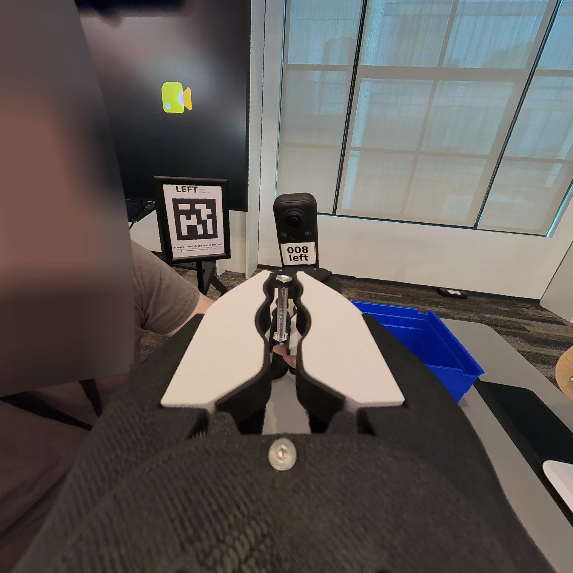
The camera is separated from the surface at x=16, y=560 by 0.28 m.
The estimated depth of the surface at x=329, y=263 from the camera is 3.02 m.
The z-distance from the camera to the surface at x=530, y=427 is 0.42 m.
